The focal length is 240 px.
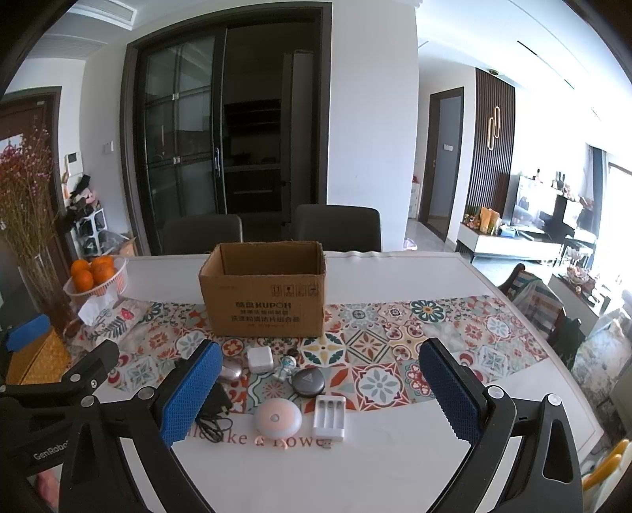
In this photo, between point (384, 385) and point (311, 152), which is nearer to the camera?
point (384, 385)

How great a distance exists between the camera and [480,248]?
2.233 meters

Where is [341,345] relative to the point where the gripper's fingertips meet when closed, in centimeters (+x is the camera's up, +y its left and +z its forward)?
(-11.2, -4.3, 34.4)

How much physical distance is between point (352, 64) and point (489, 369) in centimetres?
168.8

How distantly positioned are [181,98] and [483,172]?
3052mm

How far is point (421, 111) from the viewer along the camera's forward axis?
2900mm

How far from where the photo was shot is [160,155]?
1.399 meters

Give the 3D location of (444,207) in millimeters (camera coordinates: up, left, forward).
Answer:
(977, -1894, 3260)

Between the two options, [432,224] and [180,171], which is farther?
[432,224]

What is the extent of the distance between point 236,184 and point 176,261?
1439 mm

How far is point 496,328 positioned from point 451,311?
139 millimetres

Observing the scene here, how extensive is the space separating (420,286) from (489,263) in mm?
2398

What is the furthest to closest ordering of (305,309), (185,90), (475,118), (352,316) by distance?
1. (475,118)
2. (185,90)
3. (352,316)
4. (305,309)

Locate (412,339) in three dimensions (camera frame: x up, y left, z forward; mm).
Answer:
(-145, -201, 485)

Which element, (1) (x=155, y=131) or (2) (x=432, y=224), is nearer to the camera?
(1) (x=155, y=131)

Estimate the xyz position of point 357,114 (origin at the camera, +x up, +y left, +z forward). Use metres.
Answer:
(0.998, -0.238, 1.297)

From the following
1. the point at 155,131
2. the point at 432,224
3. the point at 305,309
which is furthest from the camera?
the point at 432,224

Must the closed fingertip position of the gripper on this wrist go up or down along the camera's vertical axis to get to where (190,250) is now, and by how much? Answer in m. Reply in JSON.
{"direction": "up", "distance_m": 0.119}

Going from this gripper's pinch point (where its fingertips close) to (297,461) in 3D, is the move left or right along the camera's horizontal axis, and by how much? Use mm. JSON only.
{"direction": "left", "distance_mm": 33}

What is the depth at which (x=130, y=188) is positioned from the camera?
138.6cm

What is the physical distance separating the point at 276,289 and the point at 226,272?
0.672 ft

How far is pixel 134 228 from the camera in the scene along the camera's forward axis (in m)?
1.540

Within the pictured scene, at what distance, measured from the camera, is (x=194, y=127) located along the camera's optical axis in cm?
134.0

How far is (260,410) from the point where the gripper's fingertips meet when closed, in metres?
0.262

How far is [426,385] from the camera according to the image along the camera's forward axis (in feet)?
1.239

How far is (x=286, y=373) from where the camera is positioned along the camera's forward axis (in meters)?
0.394

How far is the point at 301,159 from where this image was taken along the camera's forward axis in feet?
5.330
